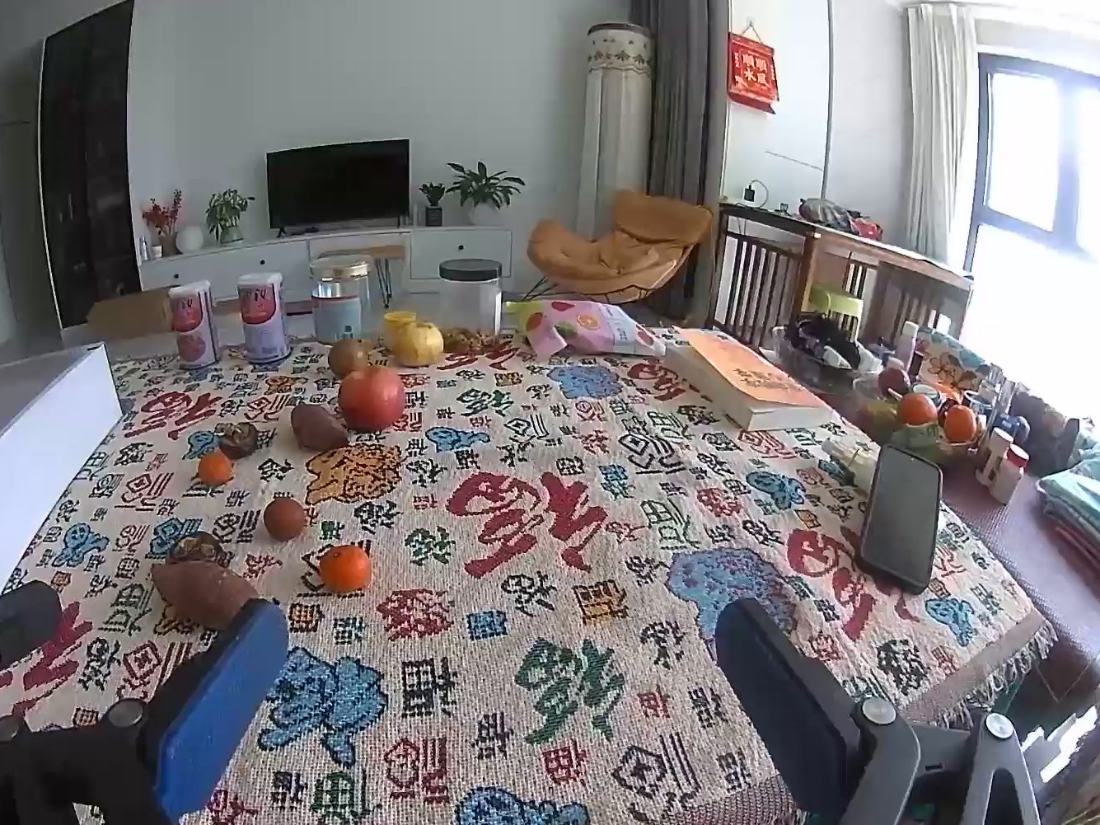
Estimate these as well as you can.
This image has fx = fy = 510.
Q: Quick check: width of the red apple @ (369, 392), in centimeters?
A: Maybe 6.5 centimeters.
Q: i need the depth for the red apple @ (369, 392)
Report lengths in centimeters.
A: Roughly 46.7 centimeters from the viewpoint.
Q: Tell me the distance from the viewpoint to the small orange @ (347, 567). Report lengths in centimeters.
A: About 30.6 centimeters from the camera.
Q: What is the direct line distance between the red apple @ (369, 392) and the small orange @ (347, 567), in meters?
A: It's about 0.209 meters.
